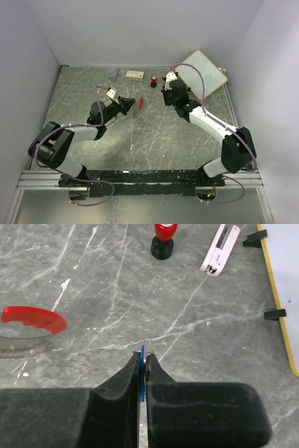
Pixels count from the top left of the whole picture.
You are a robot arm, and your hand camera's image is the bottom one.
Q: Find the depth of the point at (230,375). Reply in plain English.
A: The estimated depth of the point at (230,375) from the camera is 0.312 m.
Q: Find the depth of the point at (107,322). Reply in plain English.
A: The estimated depth of the point at (107,322) from the camera is 0.315 m.
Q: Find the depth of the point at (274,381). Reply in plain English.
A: The estimated depth of the point at (274,381) from the camera is 0.315 m.
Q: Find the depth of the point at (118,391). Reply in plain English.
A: The estimated depth of the point at (118,391) from the camera is 0.076 m.
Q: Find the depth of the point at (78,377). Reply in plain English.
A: The estimated depth of the point at (78,377) from the camera is 0.296 m.
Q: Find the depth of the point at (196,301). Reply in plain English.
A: The estimated depth of the point at (196,301) from the camera is 0.331 m.
